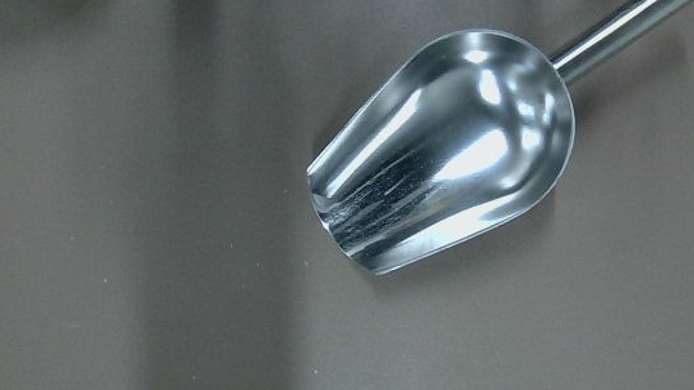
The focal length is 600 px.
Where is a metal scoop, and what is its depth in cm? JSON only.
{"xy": [462, 142], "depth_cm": 31.0}
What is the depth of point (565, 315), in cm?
34.3
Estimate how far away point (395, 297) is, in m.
0.341
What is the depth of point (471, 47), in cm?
29.7
